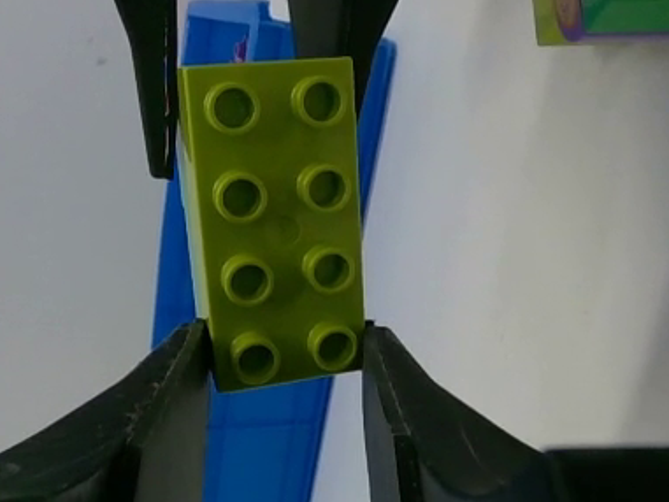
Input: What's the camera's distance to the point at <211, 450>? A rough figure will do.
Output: 43 cm
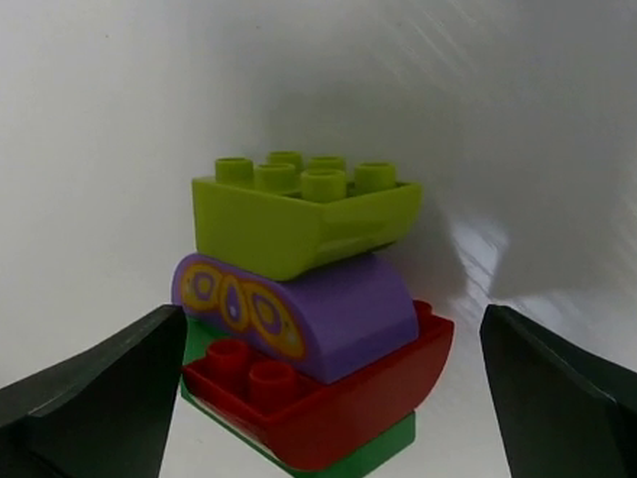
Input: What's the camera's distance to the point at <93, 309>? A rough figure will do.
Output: 22 cm
